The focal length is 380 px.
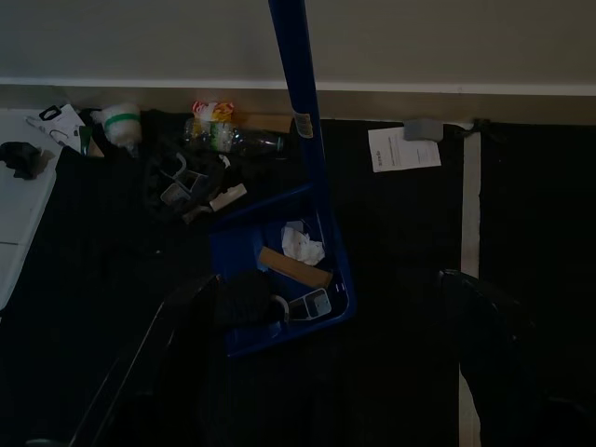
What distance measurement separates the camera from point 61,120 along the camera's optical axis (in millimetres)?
866

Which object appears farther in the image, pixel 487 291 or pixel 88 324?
pixel 88 324

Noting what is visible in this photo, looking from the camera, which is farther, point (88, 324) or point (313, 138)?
point (88, 324)

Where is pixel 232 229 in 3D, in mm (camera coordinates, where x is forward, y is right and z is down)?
(737, -125, 14)

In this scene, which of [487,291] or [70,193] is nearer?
[487,291]

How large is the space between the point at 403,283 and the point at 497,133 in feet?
1.134

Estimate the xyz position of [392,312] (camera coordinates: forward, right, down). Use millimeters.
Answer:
(647, 165, 155)

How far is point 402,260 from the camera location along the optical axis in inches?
26.46

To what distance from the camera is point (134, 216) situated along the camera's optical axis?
78.7 centimetres

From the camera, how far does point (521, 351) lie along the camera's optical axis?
0.070 meters

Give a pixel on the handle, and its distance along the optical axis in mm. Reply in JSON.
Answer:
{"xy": [301, 101], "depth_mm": 267}

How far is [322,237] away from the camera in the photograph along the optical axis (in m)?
0.677

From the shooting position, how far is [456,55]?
60.0cm

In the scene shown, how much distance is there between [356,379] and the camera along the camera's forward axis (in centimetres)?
62.0

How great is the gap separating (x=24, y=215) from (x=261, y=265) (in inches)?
22.35

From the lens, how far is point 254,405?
2.091 ft

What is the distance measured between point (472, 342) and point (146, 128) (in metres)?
0.870

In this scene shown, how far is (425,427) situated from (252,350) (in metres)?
0.298
